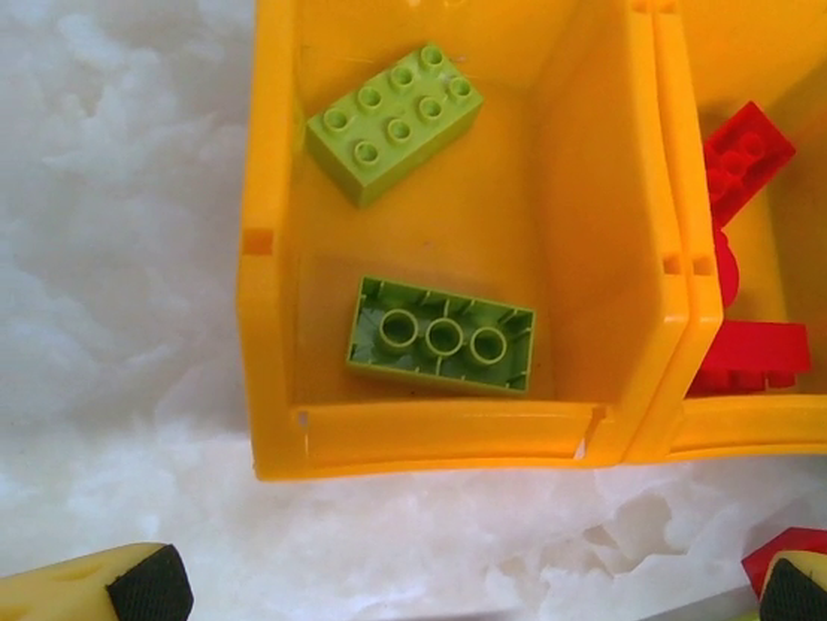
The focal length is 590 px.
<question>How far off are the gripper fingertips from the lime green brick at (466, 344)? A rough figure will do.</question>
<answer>I'd put it at 12 centimetres.</answer>
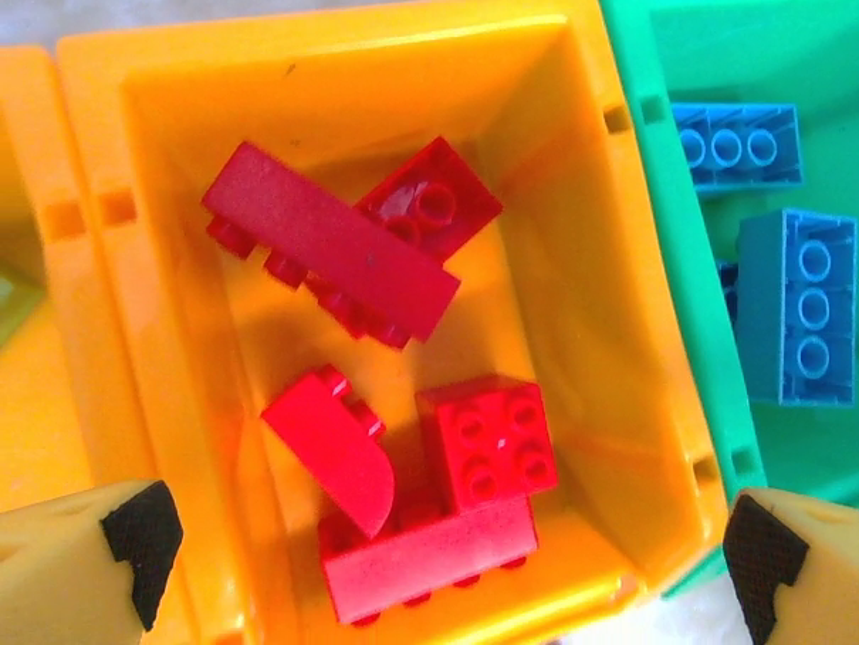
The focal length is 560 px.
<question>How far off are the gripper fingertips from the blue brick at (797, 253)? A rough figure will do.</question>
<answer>I'd put it at 16 centimetres.</answer>
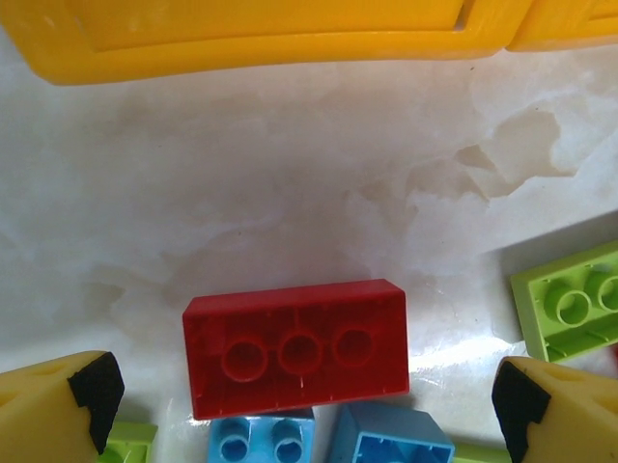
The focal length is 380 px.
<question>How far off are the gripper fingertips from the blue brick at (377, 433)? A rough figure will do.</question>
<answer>I'd put it at 4 centimetres.</answer>
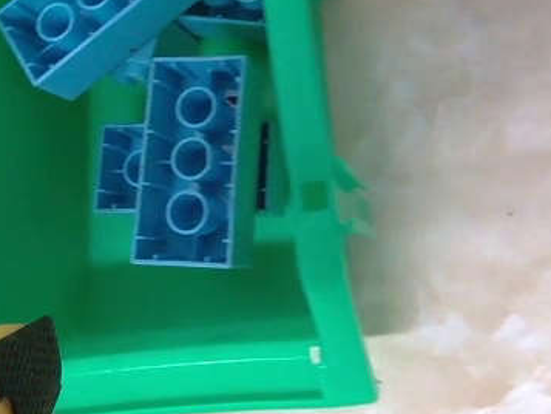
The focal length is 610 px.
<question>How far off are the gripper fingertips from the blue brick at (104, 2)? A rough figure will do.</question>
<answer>I'd put it at 14 centimetres.</answer>
